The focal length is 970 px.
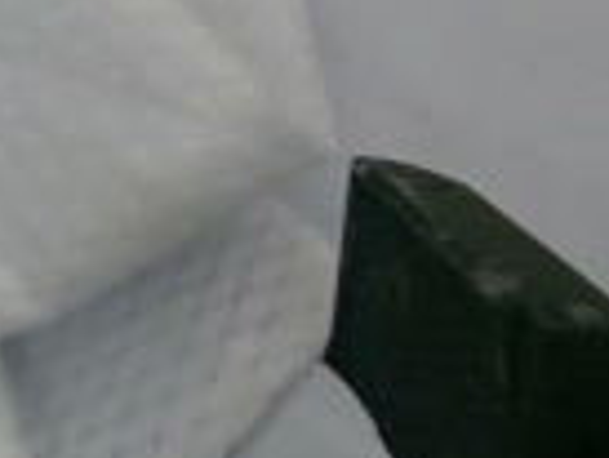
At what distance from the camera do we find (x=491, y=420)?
0.080 meters

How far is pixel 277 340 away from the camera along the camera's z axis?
167 millimetres

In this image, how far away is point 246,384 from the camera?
0.164 meters

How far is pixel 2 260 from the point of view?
0.467ft

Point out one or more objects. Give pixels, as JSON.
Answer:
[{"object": "fabric", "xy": [51, 117]}]

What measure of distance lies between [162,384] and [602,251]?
7.6cm

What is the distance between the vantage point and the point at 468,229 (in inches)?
3.55

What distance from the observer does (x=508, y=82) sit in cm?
19.2

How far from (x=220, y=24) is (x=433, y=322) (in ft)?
0.389

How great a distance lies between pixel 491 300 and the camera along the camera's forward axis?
3.16 inches

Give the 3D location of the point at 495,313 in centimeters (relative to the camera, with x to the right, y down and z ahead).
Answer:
(1.4, 0.6, 7.9)

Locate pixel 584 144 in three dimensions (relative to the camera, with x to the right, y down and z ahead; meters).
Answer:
(0.047, -0.015, 0.186)

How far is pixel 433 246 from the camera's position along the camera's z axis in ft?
0.288

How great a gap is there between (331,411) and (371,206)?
7.5cm
